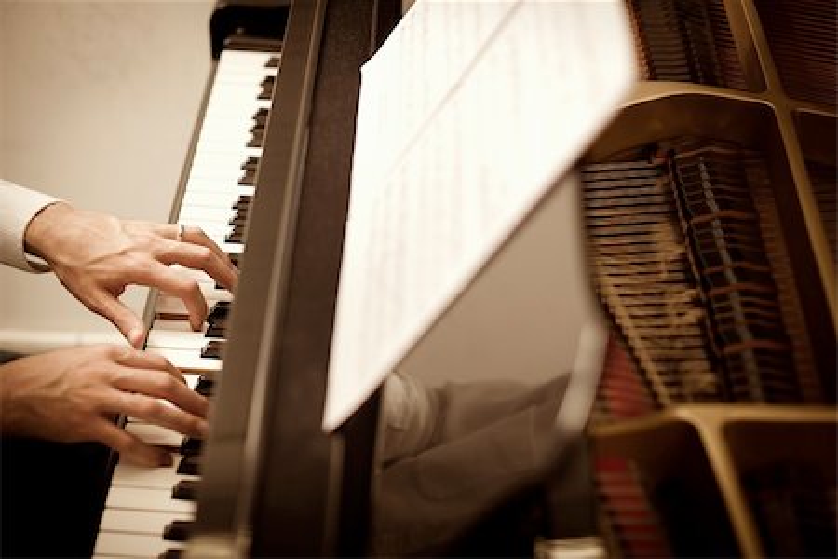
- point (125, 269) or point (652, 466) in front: Point (652, 466).
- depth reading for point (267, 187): 152 centimetres.
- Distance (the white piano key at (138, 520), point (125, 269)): 40 centimetres.
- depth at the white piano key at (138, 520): 158 centimetres.
